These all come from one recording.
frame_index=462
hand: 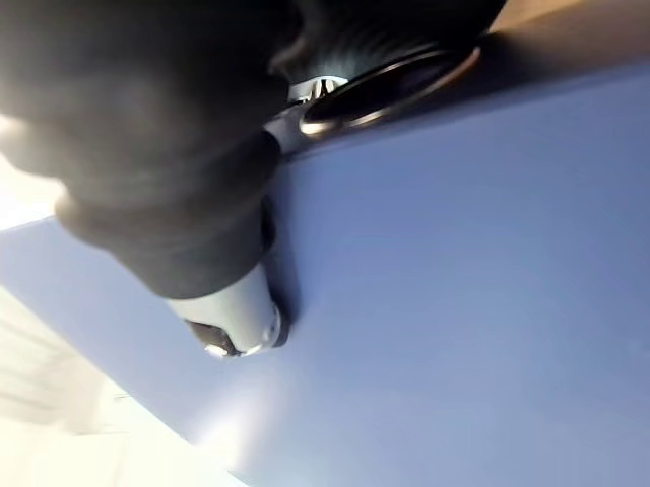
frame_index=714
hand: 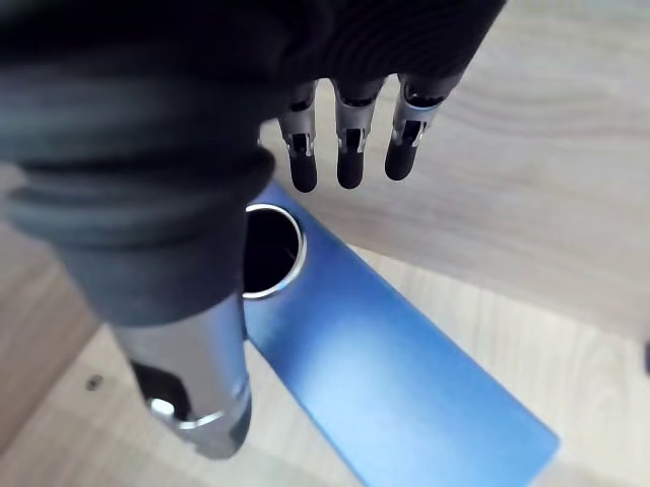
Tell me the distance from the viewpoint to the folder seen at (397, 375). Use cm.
Approximately 11.5 centimeters.
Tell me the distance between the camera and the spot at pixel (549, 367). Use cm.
Approximately 30.6 centimeters.
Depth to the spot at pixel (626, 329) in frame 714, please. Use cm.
Approximately 27.6 centimeters.
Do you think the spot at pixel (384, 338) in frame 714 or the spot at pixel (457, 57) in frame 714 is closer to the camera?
The spot at pixel (457, 57) in frame 714.
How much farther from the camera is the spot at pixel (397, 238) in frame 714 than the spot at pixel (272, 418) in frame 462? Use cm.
17.1 centimeters.
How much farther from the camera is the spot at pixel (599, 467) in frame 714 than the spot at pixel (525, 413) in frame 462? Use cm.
18.1 centimeters.
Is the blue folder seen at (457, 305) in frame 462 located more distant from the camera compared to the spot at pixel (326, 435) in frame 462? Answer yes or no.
No.
